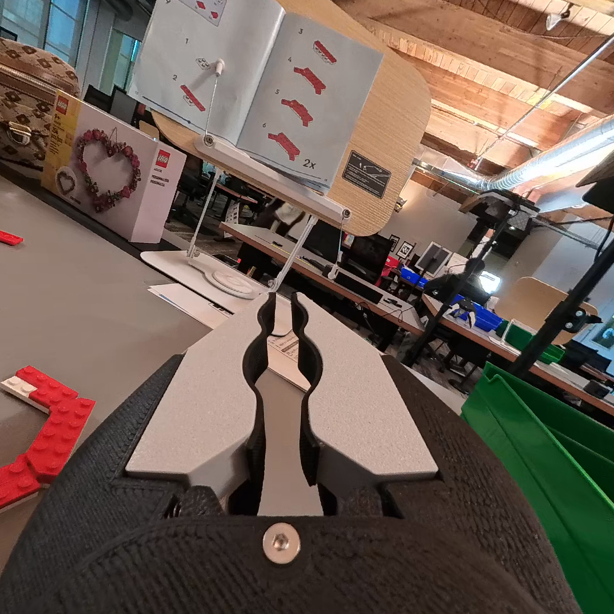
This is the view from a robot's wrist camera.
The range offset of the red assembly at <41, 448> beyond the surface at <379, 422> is five centimetres.
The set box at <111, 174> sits forty-three centimetres from the camera.
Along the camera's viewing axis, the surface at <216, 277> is forty-five centimetres out.
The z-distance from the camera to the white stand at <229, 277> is forty-eight centimetres.
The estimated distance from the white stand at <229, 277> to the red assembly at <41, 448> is thirty-seven centimetres.
